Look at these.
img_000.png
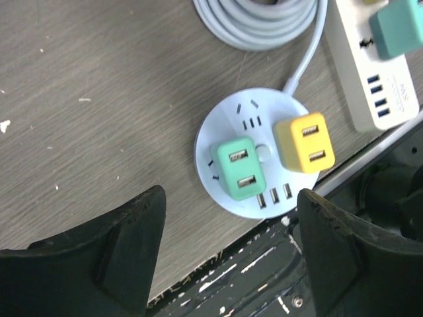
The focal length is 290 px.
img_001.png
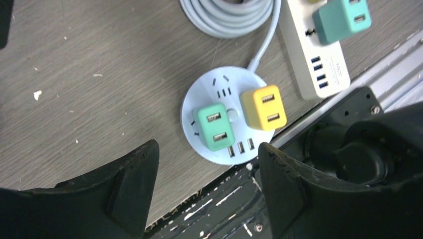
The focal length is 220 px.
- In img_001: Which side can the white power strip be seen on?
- right
